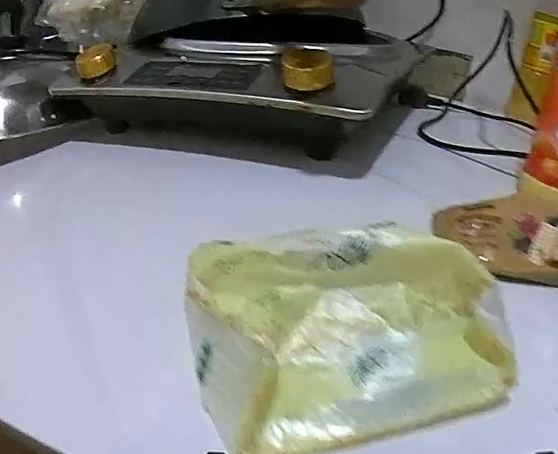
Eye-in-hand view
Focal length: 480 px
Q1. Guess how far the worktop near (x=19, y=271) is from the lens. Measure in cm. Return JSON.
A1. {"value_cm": 27.0}

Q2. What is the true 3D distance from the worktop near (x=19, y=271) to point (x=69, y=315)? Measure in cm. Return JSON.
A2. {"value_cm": 6.8}

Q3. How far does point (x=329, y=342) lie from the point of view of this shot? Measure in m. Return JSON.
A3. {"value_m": 0.175}

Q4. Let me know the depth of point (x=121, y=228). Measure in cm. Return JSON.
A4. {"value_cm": 31.0}

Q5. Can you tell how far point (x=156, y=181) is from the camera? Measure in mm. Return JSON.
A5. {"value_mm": 375}

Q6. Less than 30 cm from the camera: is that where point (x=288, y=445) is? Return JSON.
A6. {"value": true}

